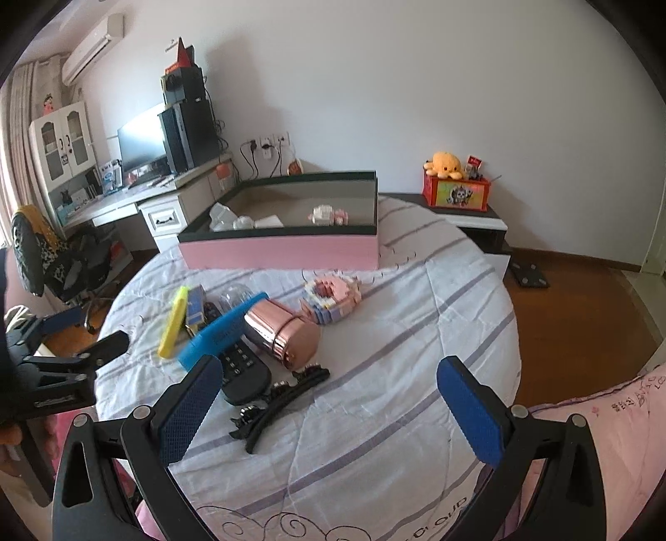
<question>Starting at the middle of the photo, does the path to the monitor head towards or away from the right border?</question>
<answer>away from</answer>
<question>If the camera's view of one object were obstructed by the other after lining them up, which would be getting obstructed, the monitor or the rose-gold cylinder near (x=290, y=337)?</question>
<answer>the monitor</answer>
<question>If the only one of the rose-gold cylinder near (x=290, y=337) and the monitor left unmoved is the one nearest the lens, is the monitor left unmoved?</question>
<answer>no</answer>
<question>Hit the monitor from its left side, as seen in the image: would it move toward the picture's middle?</question>
<answer>yes</answer>
